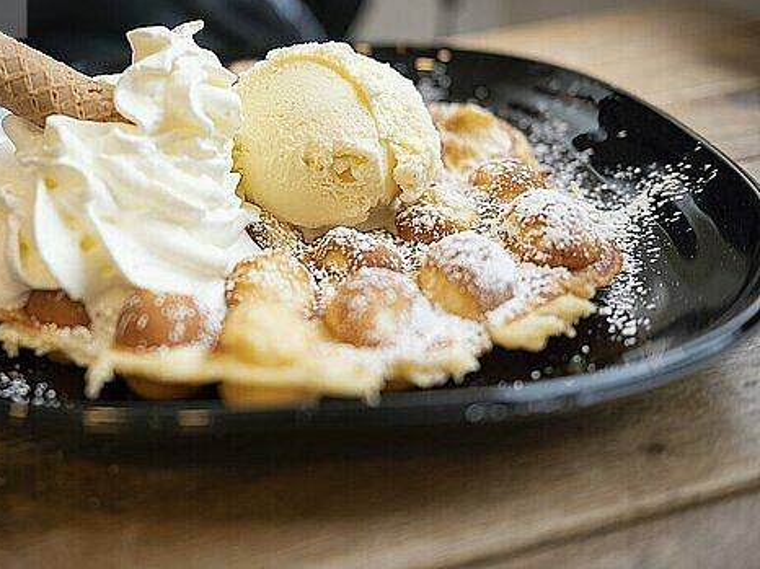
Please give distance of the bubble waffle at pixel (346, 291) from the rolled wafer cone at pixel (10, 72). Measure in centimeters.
11.6 cm
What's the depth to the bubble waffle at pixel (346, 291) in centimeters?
45.9 cm
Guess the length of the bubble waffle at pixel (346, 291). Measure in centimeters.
15.8 cm
